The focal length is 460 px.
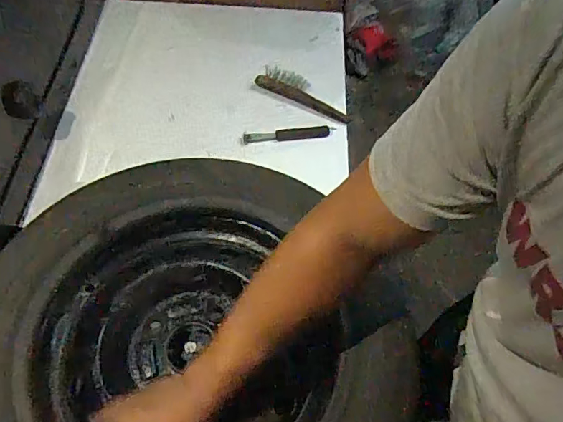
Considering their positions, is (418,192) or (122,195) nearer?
(418,192)

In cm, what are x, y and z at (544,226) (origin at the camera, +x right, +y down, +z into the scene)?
(14.4, 0.9, 25.0)

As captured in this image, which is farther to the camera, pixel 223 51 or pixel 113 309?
pixel 223 51

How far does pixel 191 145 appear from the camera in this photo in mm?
876

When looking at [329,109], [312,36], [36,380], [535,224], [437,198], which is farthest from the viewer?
[312,36]

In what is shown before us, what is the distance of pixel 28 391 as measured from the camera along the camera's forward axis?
0.487 m

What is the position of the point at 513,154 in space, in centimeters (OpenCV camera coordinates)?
(13.4, -3.2, 26.6)

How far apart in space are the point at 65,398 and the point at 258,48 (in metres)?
0.775

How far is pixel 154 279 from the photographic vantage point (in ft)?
1.914

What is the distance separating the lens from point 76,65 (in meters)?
0.874

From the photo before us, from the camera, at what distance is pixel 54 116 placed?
2.743ft

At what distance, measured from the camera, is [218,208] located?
23.88 inches

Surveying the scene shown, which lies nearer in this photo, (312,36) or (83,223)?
(83,223)

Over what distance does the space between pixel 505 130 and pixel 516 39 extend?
0.047m

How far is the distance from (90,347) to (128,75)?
565mm

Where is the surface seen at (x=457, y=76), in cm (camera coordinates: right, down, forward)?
(11.2, -8.5, 29.7)

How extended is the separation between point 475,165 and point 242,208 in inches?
14.02

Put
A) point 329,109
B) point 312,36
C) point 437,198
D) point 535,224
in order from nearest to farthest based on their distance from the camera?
1. point 535,224
2. point 437,198
3. point 329,109
4. point 312,36

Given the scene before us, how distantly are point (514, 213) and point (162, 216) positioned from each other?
43.8 cm

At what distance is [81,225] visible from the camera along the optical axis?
582 mm

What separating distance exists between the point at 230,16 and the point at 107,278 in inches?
25.85

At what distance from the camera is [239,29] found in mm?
999

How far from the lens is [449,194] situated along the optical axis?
31.7 centimetres
